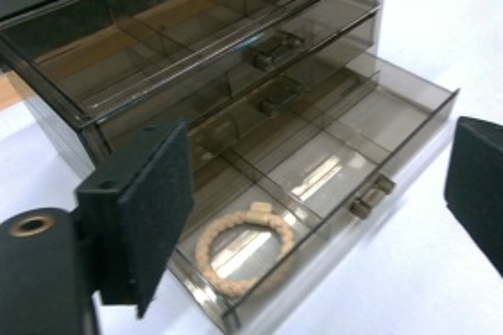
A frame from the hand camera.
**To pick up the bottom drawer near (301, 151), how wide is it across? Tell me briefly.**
Just about 9.3 cm.

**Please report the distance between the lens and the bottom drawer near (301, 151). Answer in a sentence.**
That's 29.2 cm.

